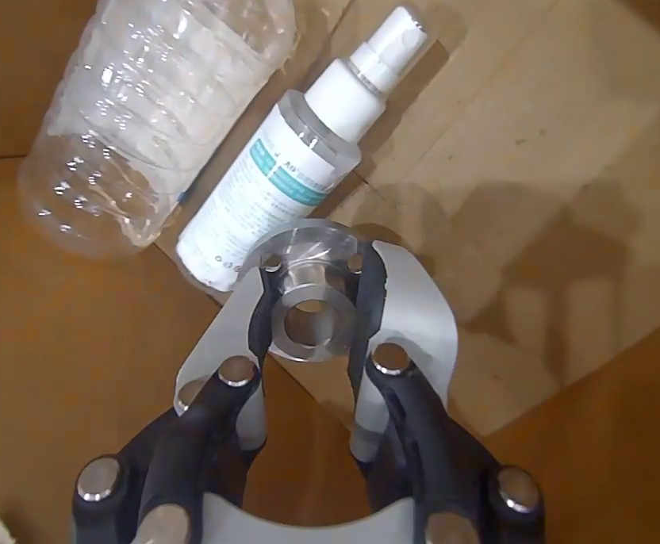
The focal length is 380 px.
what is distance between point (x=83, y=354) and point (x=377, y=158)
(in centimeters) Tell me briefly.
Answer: The real-world distance between point (x=83, y=354) and point (x=377, y=158) is approximately 15.3cm.
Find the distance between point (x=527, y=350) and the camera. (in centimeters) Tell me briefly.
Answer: The camera sees point (x=527, y=350) at a depth of 16.2cm.
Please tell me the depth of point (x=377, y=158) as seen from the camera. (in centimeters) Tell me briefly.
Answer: Point (x=377, y=158) sits 16.3cm from the camera.
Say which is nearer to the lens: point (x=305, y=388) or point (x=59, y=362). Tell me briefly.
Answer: Comparing how far point (x=305, y=388) and point (x=59, y=362) are from the camera, the nearer is point (x=59, y=362).
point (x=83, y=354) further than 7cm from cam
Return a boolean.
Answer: true
